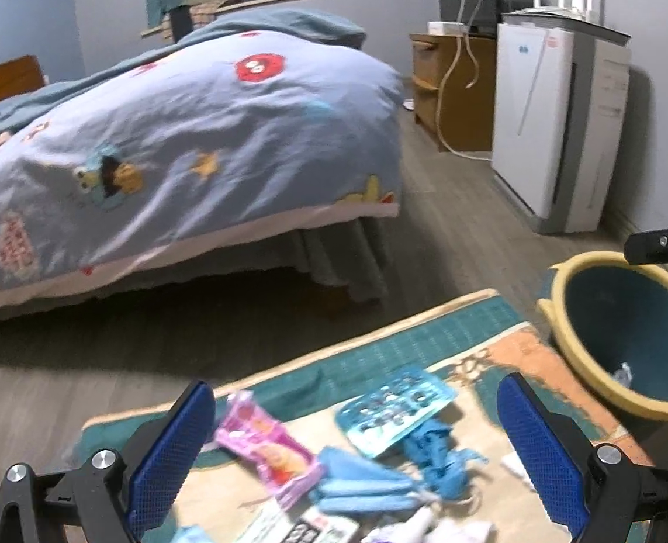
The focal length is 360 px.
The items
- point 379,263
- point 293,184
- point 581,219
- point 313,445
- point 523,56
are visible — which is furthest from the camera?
point 581,219

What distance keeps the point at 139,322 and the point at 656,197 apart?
1.353 metres

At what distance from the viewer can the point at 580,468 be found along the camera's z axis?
5.8 cm

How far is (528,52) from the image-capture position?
2.355 feet

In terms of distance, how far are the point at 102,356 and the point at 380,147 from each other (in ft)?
2.441

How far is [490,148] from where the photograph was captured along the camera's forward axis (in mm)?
1348

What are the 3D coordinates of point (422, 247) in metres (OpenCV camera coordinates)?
(0.224, -0.061, 0.890)

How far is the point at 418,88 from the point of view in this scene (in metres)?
1.494

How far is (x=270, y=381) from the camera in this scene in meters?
0.341

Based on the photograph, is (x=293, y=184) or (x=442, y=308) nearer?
(x=442, y=308)

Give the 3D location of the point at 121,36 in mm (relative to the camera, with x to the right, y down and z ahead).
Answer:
(-1892, -2056, 2238)

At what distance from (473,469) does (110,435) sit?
35.5 cm

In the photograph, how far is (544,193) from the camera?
2.693 feet

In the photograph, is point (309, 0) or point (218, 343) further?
point (309, 0)

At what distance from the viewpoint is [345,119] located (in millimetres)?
433

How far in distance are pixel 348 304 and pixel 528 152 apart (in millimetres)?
664

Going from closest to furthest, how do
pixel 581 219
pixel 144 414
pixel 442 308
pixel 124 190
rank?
pixel 144 414
pixel 442 308
pixel 124 190
pixel 581 219

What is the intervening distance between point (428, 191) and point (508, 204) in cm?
26.3

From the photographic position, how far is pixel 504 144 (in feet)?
3.275

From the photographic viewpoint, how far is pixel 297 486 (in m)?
0.228

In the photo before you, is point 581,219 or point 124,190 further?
point 581,219

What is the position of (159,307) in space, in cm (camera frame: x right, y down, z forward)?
(-43.2, 8.6, 81.1)

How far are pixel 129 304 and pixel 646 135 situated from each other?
144.0 centimetres
